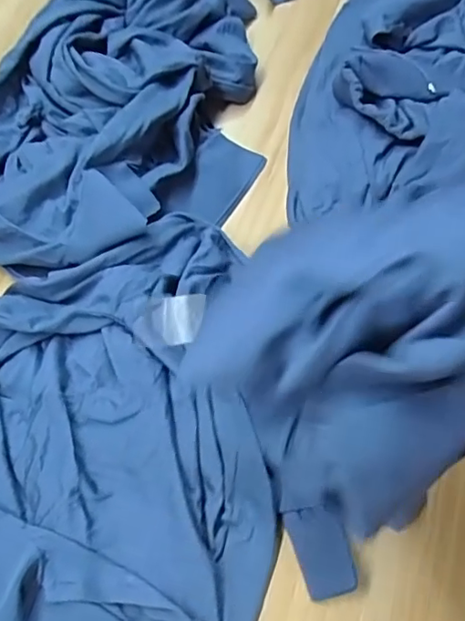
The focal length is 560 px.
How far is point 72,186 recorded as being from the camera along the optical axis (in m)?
0.582

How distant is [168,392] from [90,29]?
17.60 inches

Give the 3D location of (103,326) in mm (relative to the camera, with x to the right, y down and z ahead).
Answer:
(-123, 15, 531)

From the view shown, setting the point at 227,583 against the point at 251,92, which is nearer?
the point at 227,583

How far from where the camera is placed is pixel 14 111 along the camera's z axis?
680 millimetres

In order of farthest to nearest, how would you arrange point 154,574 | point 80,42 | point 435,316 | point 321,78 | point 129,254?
point 321,78, point 80,42, point 129,254, point 154,574, point 435,316

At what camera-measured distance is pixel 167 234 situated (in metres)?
0.574

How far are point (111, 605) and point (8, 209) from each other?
38.6 centimetres

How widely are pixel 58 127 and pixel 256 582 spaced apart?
0.514 m

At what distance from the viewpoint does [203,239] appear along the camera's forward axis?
1.907 ft

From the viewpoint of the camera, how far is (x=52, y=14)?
63.8 cm

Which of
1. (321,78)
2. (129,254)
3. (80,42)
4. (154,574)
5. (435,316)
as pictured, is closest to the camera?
(435,316)

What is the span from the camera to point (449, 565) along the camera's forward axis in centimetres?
48.2

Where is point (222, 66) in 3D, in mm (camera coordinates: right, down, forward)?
(-12, -303, 705)

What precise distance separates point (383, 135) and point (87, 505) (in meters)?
0.481

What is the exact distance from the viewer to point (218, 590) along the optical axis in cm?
46.0

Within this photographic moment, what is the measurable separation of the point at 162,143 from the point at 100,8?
174 millimetres

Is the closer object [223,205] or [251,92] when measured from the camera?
[223,205]

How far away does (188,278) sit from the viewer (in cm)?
55.7

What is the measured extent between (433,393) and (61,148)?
50.0 cm

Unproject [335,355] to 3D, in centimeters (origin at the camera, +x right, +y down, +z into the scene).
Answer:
(5.1, 2.3, 27.9)

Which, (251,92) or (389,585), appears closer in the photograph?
(389,585)

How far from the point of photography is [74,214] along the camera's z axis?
57.5 cm
